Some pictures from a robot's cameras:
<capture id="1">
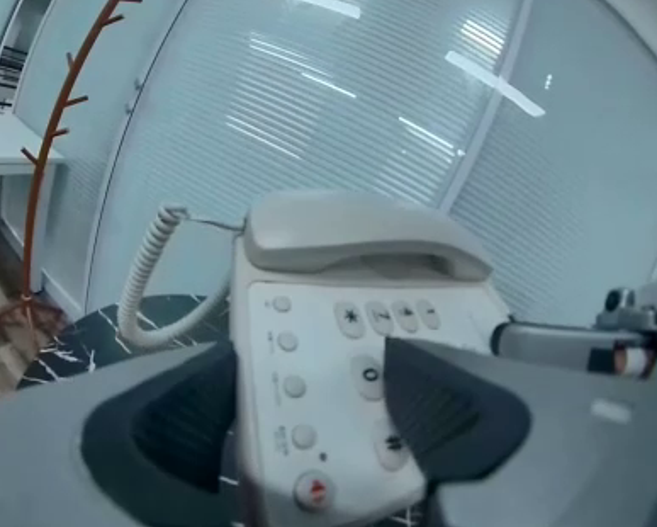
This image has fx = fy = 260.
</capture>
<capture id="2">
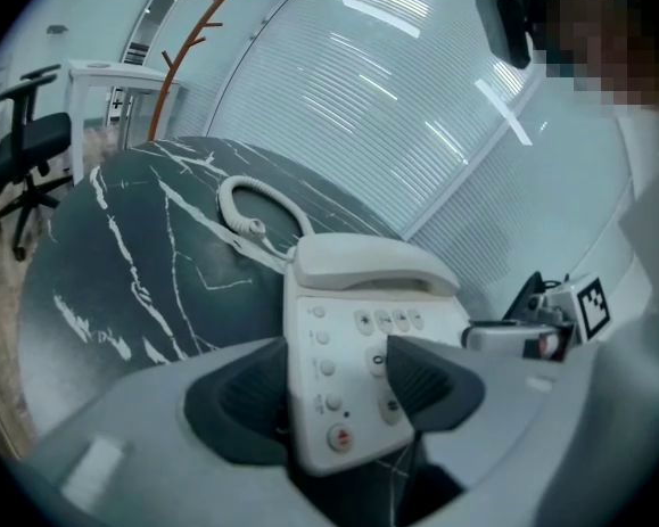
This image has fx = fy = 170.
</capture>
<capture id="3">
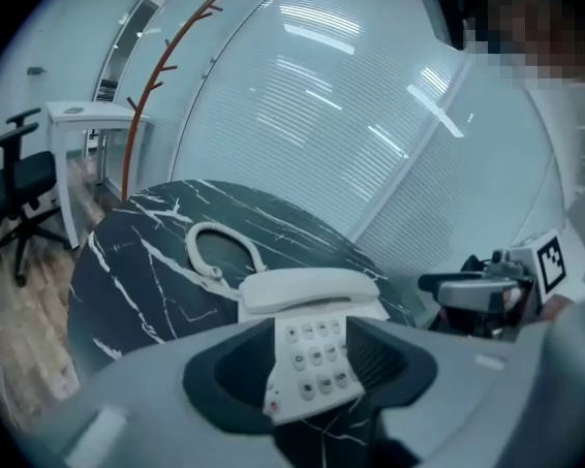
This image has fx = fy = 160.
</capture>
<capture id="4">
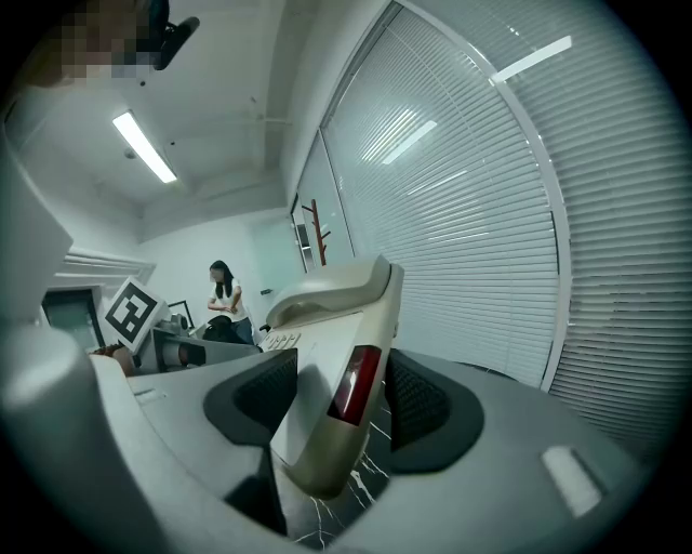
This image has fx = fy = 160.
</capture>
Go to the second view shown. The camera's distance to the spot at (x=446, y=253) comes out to 71.5 cm.
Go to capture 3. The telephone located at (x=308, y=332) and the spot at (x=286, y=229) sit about 32.5 cm from each other.
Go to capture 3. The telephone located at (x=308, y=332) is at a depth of 15.6 cm.
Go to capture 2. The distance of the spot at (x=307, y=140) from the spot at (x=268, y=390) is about 75.9 cm.
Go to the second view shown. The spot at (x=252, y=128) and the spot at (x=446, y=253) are 104.6 cm apart.
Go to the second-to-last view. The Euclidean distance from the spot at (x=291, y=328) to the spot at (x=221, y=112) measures 91.6 cm.
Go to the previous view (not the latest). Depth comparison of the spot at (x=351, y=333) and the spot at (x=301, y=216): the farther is the spot at (x=301, y=216).
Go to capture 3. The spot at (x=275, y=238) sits 38.3 cm from the camera.
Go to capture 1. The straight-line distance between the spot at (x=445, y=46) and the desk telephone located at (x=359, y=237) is 85.1 cm.
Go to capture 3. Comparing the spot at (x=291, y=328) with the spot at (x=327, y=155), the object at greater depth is the spot at (x=327, y=155).
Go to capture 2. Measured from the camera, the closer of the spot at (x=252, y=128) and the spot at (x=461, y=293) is the spot at (x=252, y=128).
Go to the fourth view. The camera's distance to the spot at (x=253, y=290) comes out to 269.6 cm.
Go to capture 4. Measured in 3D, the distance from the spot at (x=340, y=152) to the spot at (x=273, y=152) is 226.6 cm.
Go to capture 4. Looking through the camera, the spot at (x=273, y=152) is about 236.5 cm away.
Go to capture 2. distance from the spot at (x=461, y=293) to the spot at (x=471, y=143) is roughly 72.5 cm
